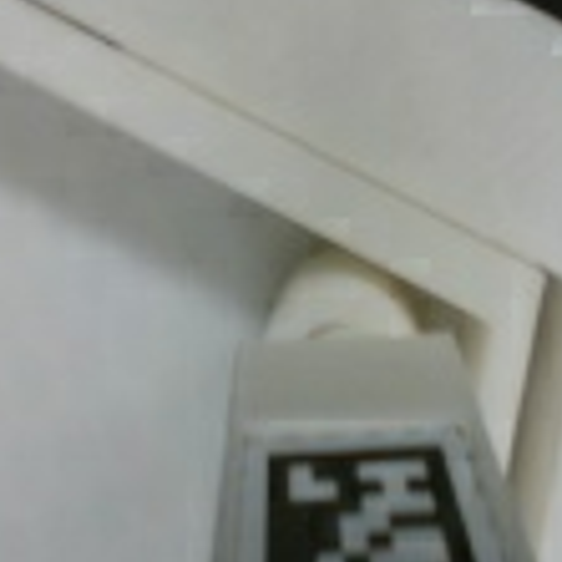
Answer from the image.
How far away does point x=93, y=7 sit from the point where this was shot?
Estimated at 0.124 m.

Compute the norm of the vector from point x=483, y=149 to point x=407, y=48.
That's roughly 0.014 m.

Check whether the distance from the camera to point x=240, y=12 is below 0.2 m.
yes

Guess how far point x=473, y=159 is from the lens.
About 0.121 m from the camera.

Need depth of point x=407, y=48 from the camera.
0.121 m.

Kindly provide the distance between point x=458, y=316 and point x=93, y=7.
That's roughly 0.063 m.

